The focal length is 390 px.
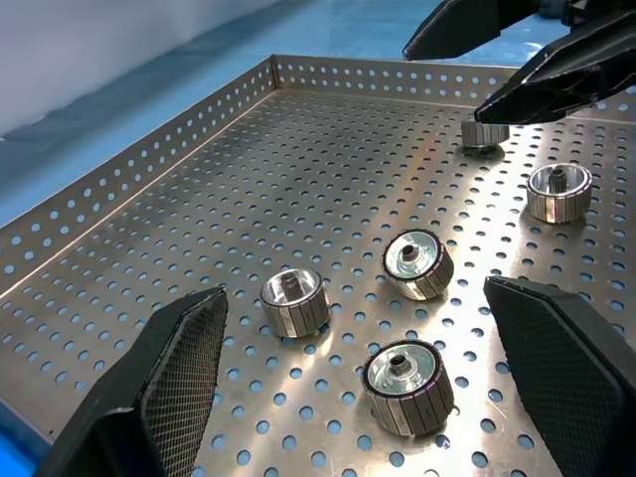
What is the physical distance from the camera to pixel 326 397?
7.24 inches

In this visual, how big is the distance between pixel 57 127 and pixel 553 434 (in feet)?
1.818

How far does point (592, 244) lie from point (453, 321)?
107 mm

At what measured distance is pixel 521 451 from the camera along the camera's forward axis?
15.8 centimetres

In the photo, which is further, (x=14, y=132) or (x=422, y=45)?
(x=14, y=132)

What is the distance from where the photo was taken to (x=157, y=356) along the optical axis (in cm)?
6.8

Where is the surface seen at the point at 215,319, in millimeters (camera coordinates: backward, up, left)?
(-94, -19, 25)

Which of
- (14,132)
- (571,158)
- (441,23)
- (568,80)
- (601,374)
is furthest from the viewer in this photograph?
(14,132)

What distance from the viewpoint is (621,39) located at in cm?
12.8

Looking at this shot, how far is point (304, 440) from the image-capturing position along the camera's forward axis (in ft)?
0.559

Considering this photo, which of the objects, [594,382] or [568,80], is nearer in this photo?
[594,382]

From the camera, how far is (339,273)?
0.792 feet

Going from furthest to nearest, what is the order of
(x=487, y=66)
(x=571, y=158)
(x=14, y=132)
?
(x=14, y=132)
(x=487, y=66)
(x=571, y=158)

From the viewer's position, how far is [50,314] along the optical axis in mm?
249

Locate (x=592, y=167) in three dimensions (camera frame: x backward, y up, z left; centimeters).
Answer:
(-28.6, 5.6, -20.4)

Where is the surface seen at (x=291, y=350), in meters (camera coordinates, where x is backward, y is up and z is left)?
(-0.206, -0.057, 0.013)

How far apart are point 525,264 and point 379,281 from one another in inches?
3.43

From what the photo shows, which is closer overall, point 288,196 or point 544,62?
point 544,62

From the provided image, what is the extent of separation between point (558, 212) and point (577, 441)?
0.208 meters

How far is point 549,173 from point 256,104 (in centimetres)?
31.1

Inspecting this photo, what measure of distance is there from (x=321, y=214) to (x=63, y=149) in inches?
12.58

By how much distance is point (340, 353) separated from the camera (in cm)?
20.1

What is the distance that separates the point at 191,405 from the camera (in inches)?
2.98
